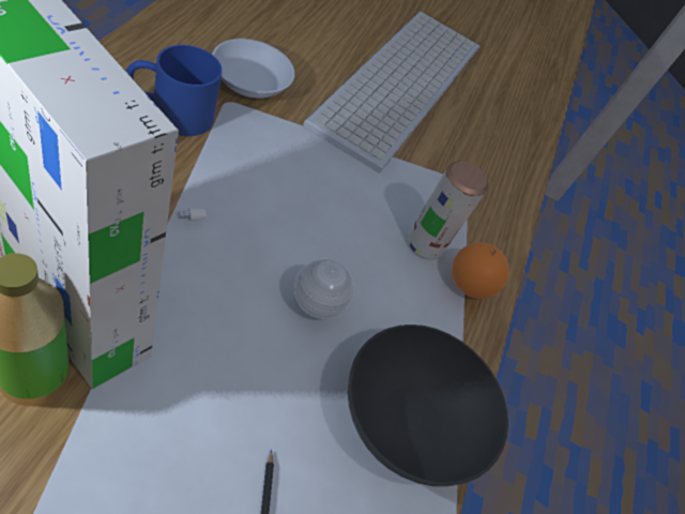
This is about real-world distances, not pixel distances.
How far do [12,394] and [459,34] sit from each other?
94.8 cm

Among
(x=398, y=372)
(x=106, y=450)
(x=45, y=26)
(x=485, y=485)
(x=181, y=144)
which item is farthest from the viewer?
(x=485, y=485)

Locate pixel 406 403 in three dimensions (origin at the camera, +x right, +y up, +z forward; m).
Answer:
(0.069, -0.157, 0.676)

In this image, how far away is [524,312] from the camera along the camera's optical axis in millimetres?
1941

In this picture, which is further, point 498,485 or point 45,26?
point 498,485

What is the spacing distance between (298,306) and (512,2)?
954mm

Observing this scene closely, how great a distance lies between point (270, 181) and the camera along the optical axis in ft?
2.686

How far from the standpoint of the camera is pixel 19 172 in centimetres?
46.5

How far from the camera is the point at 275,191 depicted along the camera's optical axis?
0.811 meters

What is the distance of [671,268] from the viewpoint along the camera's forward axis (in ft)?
7.484

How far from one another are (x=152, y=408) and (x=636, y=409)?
164.7cm

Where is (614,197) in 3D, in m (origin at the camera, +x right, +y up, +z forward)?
(1.057, 0.231, 2.440)

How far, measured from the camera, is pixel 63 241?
45.7 centimetres

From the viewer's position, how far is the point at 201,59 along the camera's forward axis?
816 millimetres

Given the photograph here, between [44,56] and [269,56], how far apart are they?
57.5 cm

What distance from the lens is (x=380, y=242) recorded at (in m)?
0.811

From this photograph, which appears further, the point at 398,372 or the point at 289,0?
the point at 289,0
